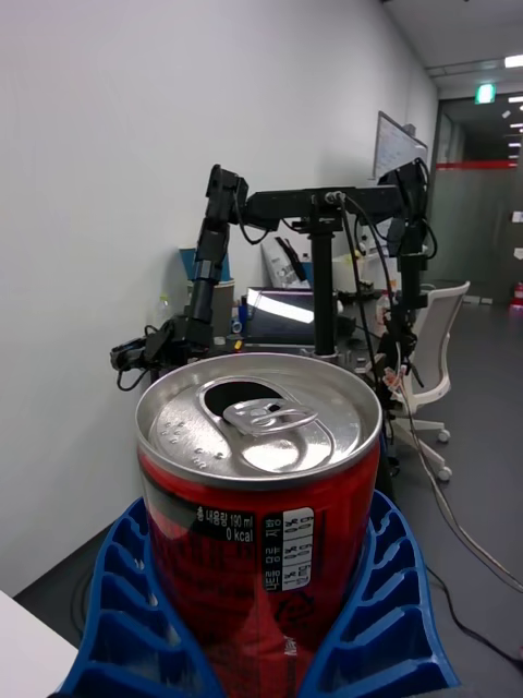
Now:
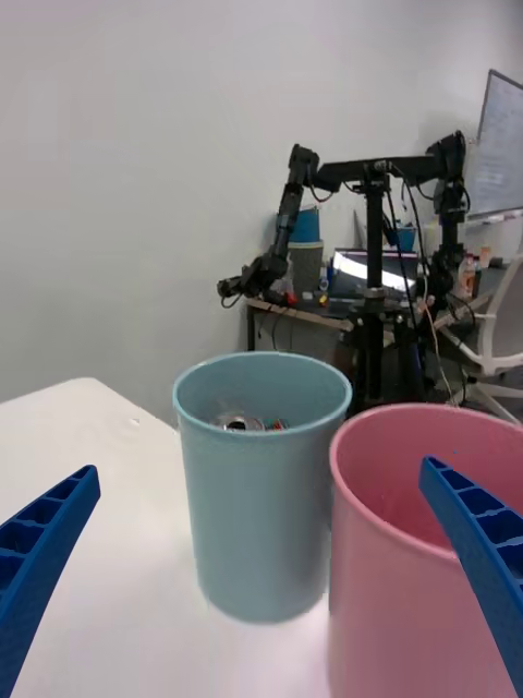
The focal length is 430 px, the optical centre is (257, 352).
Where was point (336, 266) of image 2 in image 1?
[250, 306]
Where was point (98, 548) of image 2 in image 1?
out of view
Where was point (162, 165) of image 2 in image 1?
[34, 191]
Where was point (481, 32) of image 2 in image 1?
[364, 79]
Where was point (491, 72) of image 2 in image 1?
[380, 114]
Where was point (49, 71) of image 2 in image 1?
out of view
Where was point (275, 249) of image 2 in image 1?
[193, 310]
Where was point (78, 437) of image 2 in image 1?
out of view
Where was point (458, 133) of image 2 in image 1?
[417, 162]
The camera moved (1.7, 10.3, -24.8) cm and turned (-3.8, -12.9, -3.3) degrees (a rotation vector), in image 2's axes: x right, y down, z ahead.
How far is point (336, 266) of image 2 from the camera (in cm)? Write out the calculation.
In image 1: (250, 306)
Lens distortion: small
Corrected for the turn = (250, 306) rotated by (3.8, 12.9, 3.3) degrees = (352, 278)
Parallax in x = 352 - 336 = 16 px
Pixels from centre = 352 - 257 = 95 px
Depth = (focal length · move right - pixels from centre · move ahead) / parallax = (430 · 1.7 - 95 · (-24.8)) / 16 = (731 - (-2356)) / 16 = 3087 / 16 = 192.9 cm
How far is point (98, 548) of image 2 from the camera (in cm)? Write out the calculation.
In image 1: out of view, so can't triangulate
Estimated depth ≈ 50.0 cm
